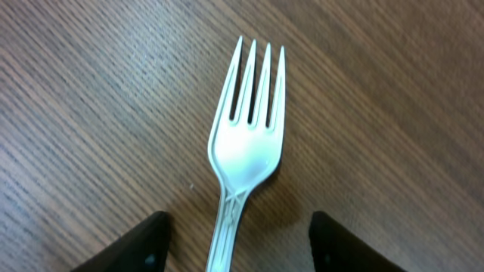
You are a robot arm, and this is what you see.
Operator: The white fork seen at column 244, row 142: nearer than 0.7 in to the end effector's fingertips? (yes/no)
Robot: No.
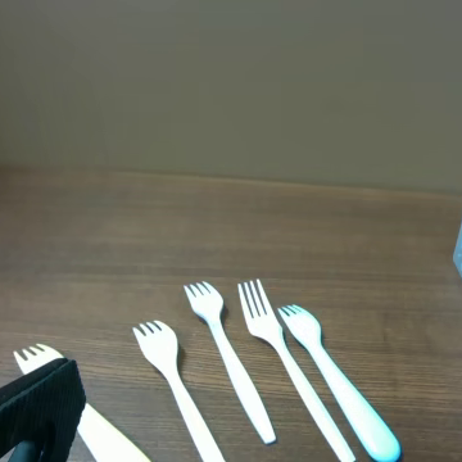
Operator: The white fork seen at column 262, row 322: nearer than 4.3 in to the end effector's fingertips? (yes/no)
Robot: No.
